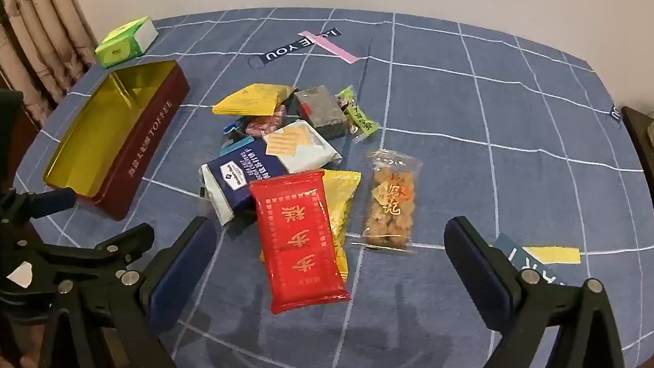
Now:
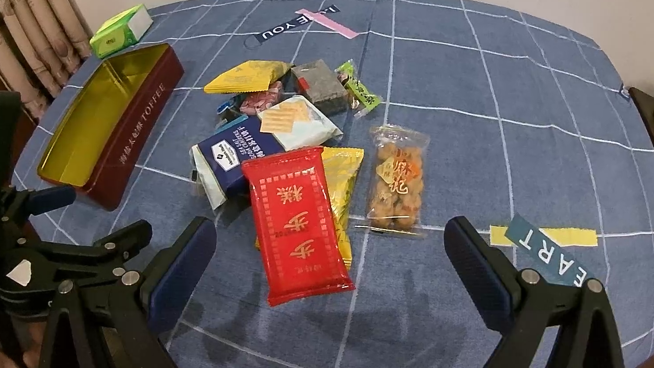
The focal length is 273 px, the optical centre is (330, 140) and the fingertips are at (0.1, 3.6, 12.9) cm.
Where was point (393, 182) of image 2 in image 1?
[387, 204]
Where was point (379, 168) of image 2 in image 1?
[374, 191]
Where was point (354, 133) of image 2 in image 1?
[352, 157]
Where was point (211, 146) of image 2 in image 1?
[220, 166]
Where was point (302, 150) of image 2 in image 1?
[304, 173]
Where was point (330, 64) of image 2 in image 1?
[331, 89]
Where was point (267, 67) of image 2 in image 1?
[272, 92]
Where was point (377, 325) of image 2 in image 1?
[369, 332]
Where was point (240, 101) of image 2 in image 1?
[246, 123]
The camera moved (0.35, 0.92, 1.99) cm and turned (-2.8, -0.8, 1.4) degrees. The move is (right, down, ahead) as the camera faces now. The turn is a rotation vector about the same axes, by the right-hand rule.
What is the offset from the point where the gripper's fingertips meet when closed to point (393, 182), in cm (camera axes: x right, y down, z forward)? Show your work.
Match in image 1: (387, 204)
Lens distortion: small
With the camera's turn undone = (387, 204) rotated by (2.8, 0.8, -1.4) degrees = (392, 189)
Shift in y = 189 - 182 = 7 px, too small to triangulate
Depth by eye: about 20.4 cm
Right of the camera = (x - centre x) * depth / focal length = (393 - 330) * 20.4 / 273 = 4.7 cm
Down from the camera = (y - centre y) * depth / focal length = (182 - 140) * 20.4 / 273 = 3.1 cm
From the fingertips = (right, down, depth) - fingertips = (4.7, 3.1, 20.4) - (0.1, 3.6, 12.9) = (4.6, -0.5, 7.5) cm
Between the fingers? no
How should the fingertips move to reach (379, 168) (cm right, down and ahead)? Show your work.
Match in image 1: (374, 191)
Lens distortion: small
With the camera's turn undone = (374, 191) rotated by (2.8, 0.8, -1.4) degrees = (379, 176)
Shift in y = 176 - 168 = 8 px, too small to triangulate
Depth by eye: about 21.3 cm
Right of the camera = (x - centre x) * depth / focal length = (379 - 330) * 21.3 / 273 = 3.8 cm
Down from the camera = (y - centre y) * depth / focal length = (168 - 140) * 21.3 / 273 = 2.2 cm
From the fingertips = (right, down, depth) - fingertips = (3.8, 2.2, 21.3) - (0.1, 3.6, 12.9) = (3.7, -1.4, 8.4) cm
Between the fingers? no
